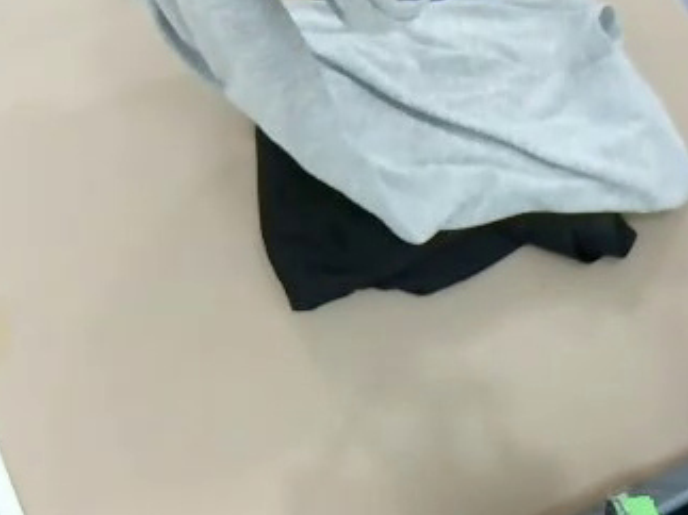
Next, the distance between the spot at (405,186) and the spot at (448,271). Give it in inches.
Approximately 2.5 inches.
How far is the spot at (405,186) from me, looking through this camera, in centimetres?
Approximately 47.4 centimetres.
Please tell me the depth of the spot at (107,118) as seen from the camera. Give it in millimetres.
Approximately 549 millimetres.
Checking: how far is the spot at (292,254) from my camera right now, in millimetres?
Approximately 495 millimetres.
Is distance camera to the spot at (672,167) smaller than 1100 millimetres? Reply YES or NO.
YES.
